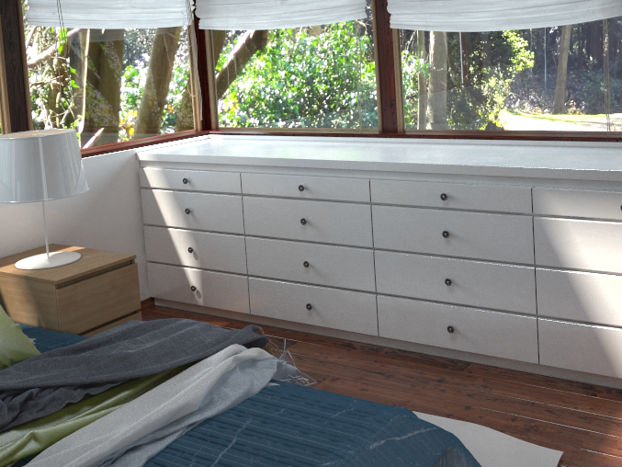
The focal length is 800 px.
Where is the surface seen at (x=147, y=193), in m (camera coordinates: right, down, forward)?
(-0.91, -0.23, 4.57)

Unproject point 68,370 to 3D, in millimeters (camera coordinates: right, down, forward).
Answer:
(-761, 421, 2699)

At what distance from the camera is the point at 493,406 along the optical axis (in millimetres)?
3193

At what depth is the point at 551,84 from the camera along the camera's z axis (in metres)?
3.77

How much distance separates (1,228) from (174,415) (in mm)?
1880

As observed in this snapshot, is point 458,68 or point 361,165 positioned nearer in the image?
point 361,165

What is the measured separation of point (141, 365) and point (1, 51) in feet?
6.67

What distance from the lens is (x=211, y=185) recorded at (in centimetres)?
427

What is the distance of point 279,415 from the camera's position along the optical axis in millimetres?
2593

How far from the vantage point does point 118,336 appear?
300cm

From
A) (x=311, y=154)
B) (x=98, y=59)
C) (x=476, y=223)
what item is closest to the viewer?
(x=476, y=223)

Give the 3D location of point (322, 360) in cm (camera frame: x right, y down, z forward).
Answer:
(6, 57, 378)

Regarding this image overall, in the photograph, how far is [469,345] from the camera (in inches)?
140

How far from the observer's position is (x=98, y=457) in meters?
2.30

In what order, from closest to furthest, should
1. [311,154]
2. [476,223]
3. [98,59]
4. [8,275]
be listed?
[476,223] → [8,275] → [311,154] → [98,59]

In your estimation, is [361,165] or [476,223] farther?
[361,165]

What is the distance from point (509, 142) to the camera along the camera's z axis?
3.84 m

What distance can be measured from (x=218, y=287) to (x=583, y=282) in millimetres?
1984

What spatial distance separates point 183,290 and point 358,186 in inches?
53.0

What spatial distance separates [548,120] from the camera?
12.6ft

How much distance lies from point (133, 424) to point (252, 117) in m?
2.83

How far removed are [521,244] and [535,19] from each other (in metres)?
1.13

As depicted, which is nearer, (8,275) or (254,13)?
(8,275)
